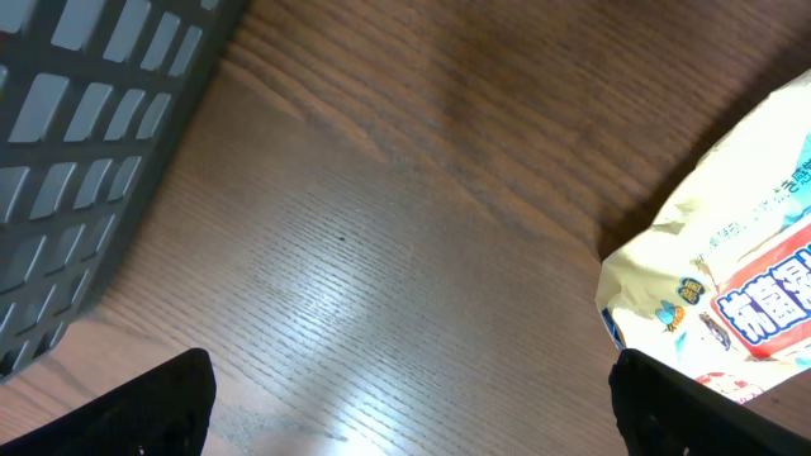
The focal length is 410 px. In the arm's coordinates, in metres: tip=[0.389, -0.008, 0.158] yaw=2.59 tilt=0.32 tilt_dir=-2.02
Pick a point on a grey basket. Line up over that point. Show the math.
Grey basket: at (108, 61)
Spot straight below the gripper: (416, 246)
Gap right in the picture: about -0.115 m
Gap up in the picture: about 0.087 m
Picture right, in the arm's axes = (cos(yaw), sin(yaw)) = (cos(2.59), sin(2.59)) = (-0.852, 0.524)
Picture up, in the arm's axes = (-sin(yaw), cos(yaw)) = (-0.524, -0.852)
Move = gap right * picture right + gap up * picture up = -0.115 * (-0.852, 0.524) + 0.087 * (-0.524, -0.852) = (0.052, -0.134) m
Target = tip + move = (0.389, -0.008) + (0.052, -0.134) = (0.441, -0.142) m
Length of the move = sqrt(0.052^2 + (-0.134)^2) = 0.144 m
Lined up before moving (within 0.02 m)? 0.144 >= 0.02, so no
